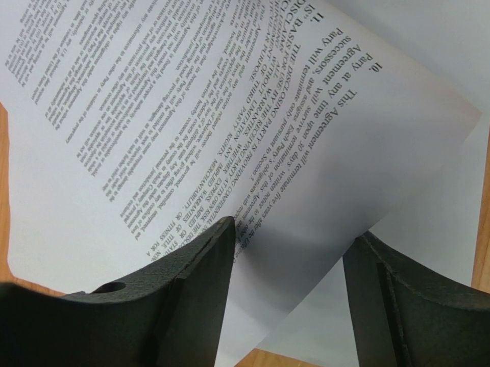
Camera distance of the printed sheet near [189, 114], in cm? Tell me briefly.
Looks like 17.8 centimetres.
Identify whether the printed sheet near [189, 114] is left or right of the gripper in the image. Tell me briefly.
left
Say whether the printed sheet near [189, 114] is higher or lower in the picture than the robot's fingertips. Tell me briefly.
The printed sheet near [189, 114] is higher in the picture.
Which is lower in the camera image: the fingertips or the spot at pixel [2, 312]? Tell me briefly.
The spot at pixel [2, 312] is lower in the camera image.
